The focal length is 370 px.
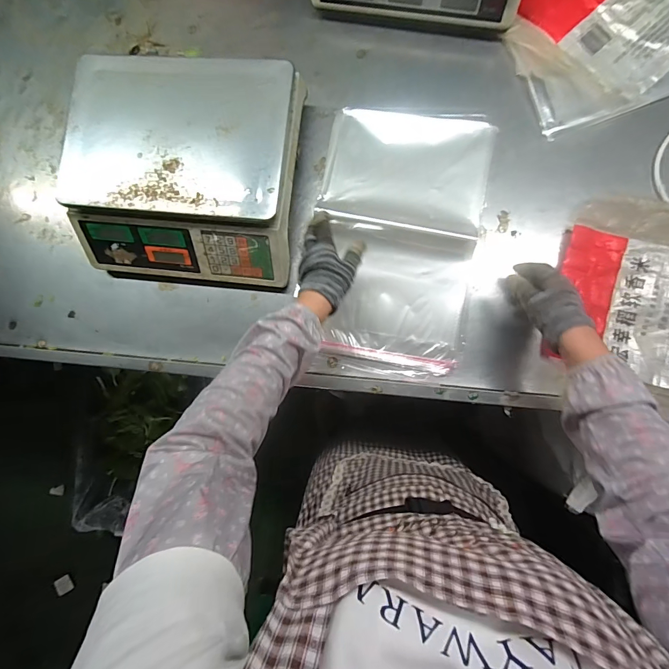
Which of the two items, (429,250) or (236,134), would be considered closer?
(236,134)

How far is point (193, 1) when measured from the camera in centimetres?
63.3

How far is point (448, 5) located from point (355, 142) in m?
0.230

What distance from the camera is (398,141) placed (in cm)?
57.7

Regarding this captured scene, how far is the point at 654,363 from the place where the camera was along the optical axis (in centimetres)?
51.3

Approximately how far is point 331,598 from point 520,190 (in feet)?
1.902

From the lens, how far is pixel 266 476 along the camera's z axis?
121.1 centimetres

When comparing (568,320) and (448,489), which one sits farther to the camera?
(448,489)

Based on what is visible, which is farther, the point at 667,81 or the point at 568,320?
the point at 667,81

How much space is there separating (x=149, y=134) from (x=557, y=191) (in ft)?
1.987

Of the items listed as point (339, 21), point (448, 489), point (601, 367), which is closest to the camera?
point (601, 367)

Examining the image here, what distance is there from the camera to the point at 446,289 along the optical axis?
56.6 cm

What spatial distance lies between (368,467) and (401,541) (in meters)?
0.331

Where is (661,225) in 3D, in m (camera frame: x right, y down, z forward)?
(0.468, -0.157, 0.519)

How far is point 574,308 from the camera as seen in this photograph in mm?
420

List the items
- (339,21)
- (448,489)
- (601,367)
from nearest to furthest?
1. (601,367)
2. (448,489)
3. (339,21)

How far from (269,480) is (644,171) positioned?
3.920 ft

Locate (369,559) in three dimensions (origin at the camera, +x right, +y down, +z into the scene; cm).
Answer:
(2.3, 14.8, 24.3)

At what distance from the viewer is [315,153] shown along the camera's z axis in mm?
600

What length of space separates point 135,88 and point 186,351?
1.270 feet

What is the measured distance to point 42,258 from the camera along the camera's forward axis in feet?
2.101

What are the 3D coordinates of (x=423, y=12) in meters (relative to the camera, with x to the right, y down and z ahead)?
(0.137, -0.495, 0.555)

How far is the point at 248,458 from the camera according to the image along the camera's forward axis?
377 millimetres
